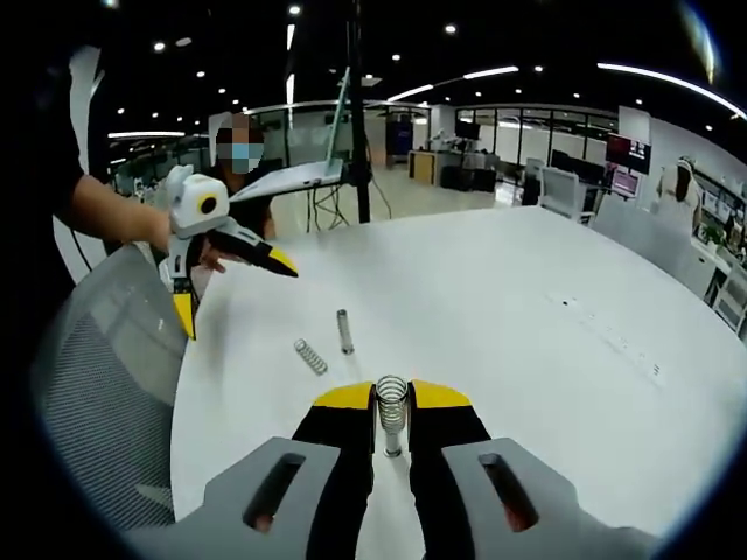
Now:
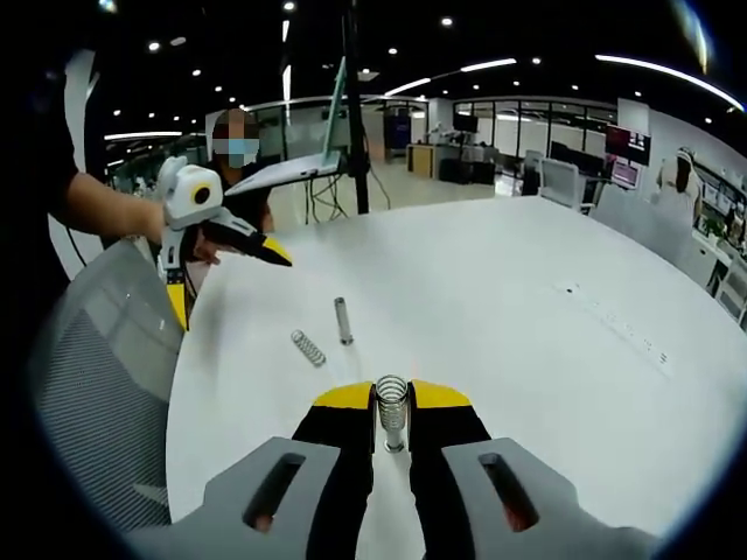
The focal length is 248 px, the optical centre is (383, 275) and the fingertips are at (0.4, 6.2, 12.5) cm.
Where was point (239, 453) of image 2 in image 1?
[241, 454]
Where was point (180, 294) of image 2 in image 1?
[187, 304]
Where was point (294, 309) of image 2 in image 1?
[297, 319]
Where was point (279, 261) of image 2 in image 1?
[285, 272]
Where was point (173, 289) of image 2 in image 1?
[179, 299]
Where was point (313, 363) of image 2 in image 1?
[315, 371]
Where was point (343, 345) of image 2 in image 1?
[345, 355]
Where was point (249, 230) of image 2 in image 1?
[255, 240]
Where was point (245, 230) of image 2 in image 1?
[252, 240]
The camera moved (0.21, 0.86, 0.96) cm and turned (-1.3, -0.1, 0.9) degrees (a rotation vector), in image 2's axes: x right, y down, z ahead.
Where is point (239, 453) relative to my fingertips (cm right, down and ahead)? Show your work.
Same point in image 1: (241, 454)
Lens distortion: too large to triangulate
Depth by eye ≈ 14.7 cm
Right of the camera ≈ -12.6 cm
Down from the camera ≈ 15.7 cm
Offset = (right, down, depth) - fingertips = (-12.6, 15.7, 14.7) - (0.4, 6.2, 12.5) = (-13.0, 9.5, 2.2) cm
If I closed now, would that point be between the fingertips? no
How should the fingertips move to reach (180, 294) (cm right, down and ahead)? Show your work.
Same point in image 1: (187, 304)
Lens distortion: too large to triangulate
Depth by eye ≈ 17.9 cm
Right of the camera ≈ -19.6 cm
Down from the camera ≈ 1.9 cm
Offset = (right, down, depth) - fingertips = (-19.6, 1.9, 17.9) - (0.4, 6.2, 12.5) = (-20.0, -4.3, 5.4) cm
If I closed now, would that point be between the fingertips? no
